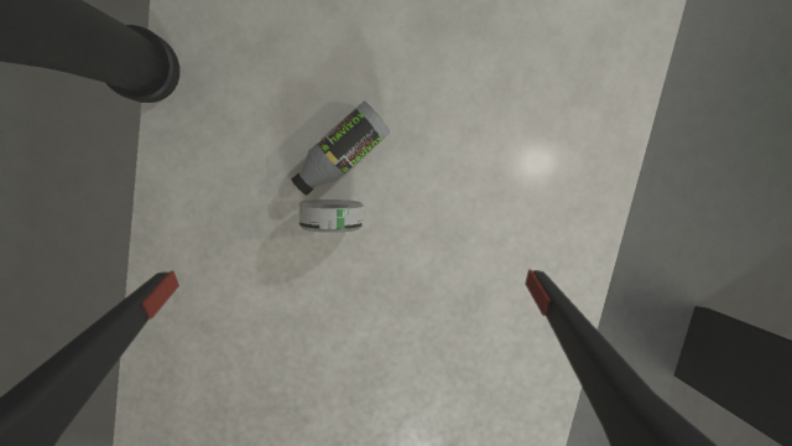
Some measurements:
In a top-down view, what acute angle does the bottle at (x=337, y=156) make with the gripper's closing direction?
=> 42 degrees
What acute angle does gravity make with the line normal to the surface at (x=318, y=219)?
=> 18 degrees
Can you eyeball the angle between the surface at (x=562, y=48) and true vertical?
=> 90 degrees
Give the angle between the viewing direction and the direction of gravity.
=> 10 degrees
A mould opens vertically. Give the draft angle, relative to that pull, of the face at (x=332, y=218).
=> 84 degrees
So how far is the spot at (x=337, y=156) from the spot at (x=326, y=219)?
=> 8 cm
